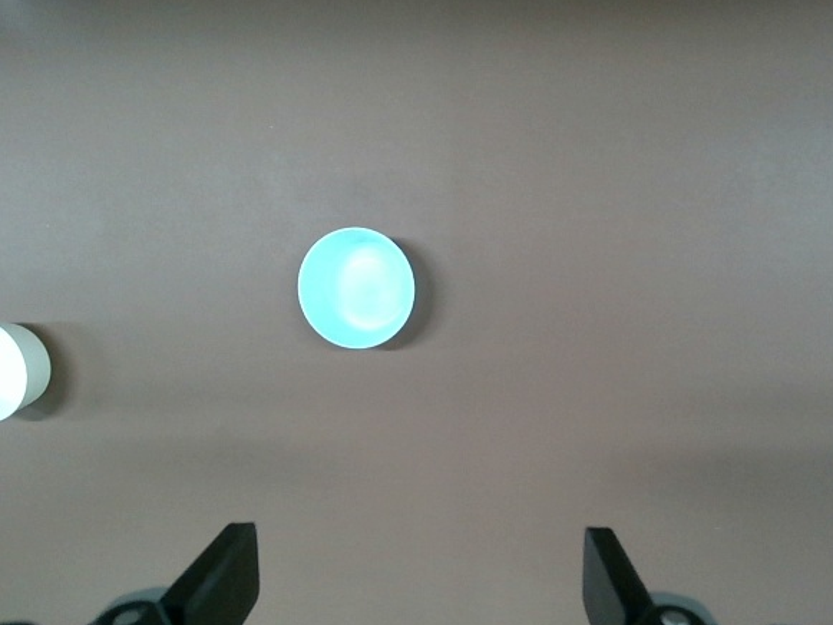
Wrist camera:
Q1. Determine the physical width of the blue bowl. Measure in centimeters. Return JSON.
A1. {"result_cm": 11.7}

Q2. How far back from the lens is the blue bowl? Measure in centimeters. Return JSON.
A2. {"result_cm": 58.9}

